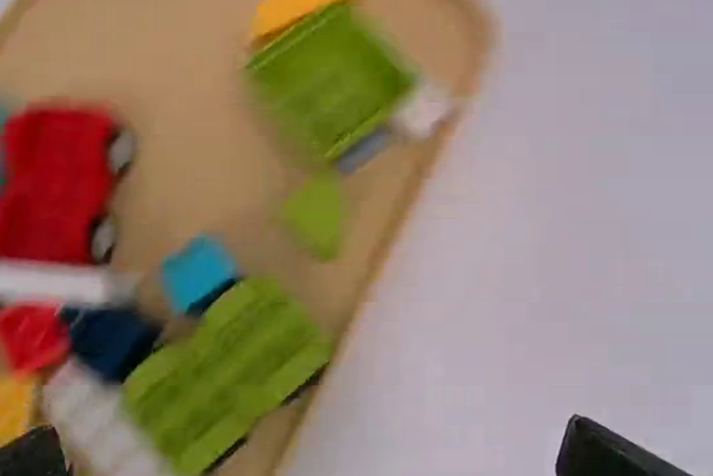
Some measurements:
For a student exercise: find the displacement, in the gripper frame, from the fingertips to the small yellow block. I need it in centimeters. Roughly is fine.
Answer: 0 centimeters to the left, 8 centimeters up and 23 centimeters forward
Guess how far the green open box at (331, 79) is from the lens. I need it in centimeters. Roughly is fine.
Answer: 26 centimeters
Horizontal alignment with the green open box requires moving which way, left or right?
Answer: right
Up-down offset from the TCP line to the green open box, per the wrist camera (centimeters)? Roughly is fine.
Answer: 4 centimeters up
